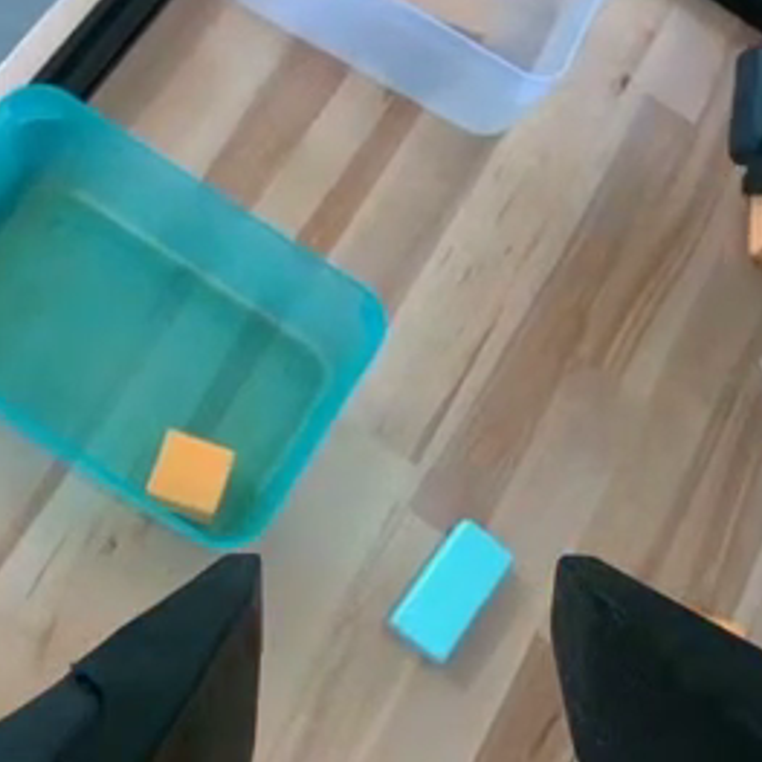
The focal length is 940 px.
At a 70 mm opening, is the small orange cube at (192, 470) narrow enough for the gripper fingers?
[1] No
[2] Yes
[2] Yes

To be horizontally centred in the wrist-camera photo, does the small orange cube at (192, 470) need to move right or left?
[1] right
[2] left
[1] right

